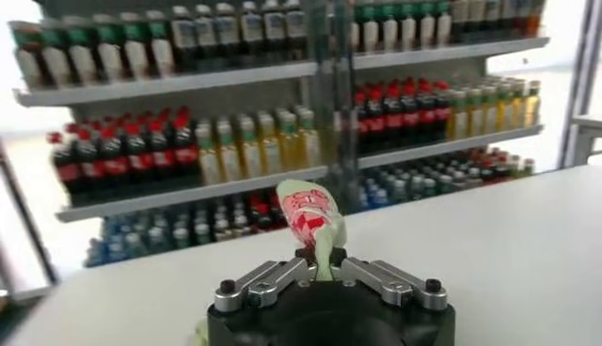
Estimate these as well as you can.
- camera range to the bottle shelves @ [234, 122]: 110.4 cm.
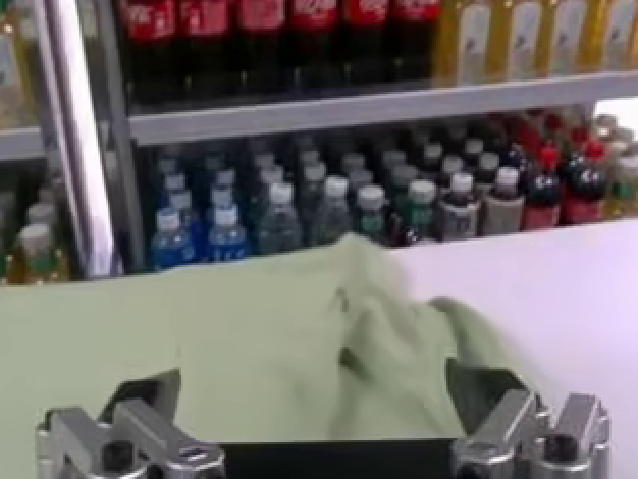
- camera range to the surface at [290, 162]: 110.4 cm.
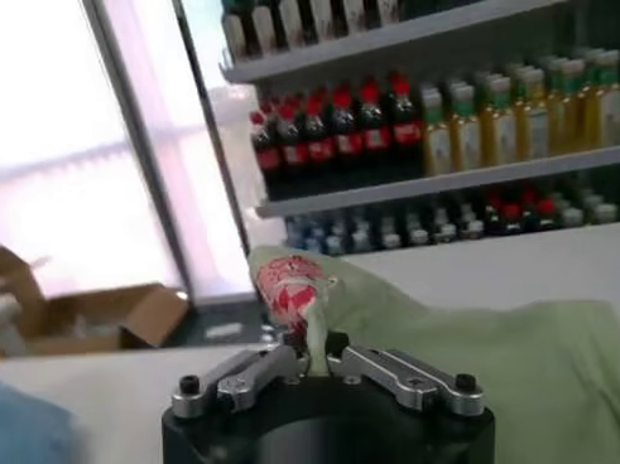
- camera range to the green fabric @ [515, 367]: 32.6 cm.
